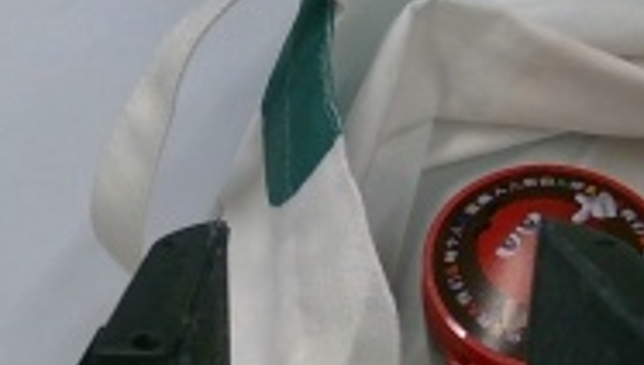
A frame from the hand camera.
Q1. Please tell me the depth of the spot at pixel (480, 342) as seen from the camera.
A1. roughly 178 millimetres

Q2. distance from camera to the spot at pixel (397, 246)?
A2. roughly 274 millimetres

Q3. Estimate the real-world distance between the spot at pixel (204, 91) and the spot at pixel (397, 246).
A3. roughly 138 millimetres

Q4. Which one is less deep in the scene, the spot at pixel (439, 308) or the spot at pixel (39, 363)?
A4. the spot at pixel (439, 308)

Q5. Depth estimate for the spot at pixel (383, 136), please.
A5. roughly 265 millimetres

